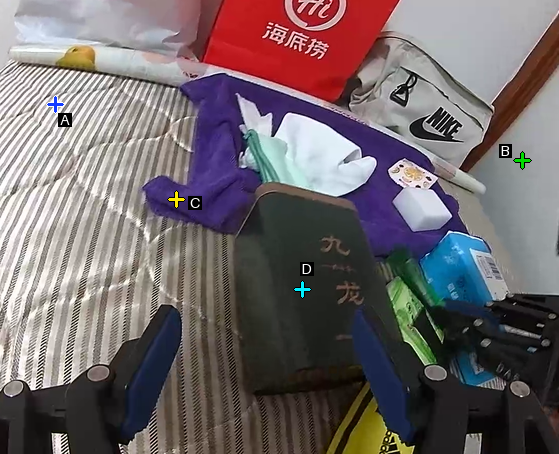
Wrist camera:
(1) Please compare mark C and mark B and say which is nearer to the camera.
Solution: Mark C.
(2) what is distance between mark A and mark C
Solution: Approximately 0.193 metres.
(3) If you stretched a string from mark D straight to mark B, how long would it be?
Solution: Approximately 0.799 metres.
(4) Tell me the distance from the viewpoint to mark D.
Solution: Approximately 0.156 metres.
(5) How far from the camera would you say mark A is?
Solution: Approximately 0.240 metres.
